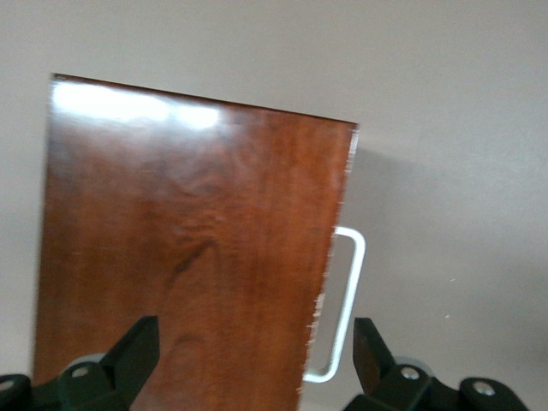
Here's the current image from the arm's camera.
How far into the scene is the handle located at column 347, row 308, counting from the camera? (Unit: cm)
33cm
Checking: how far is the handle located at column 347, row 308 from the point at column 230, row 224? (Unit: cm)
15cm
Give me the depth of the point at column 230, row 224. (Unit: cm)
28cm
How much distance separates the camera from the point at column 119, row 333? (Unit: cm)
30cm
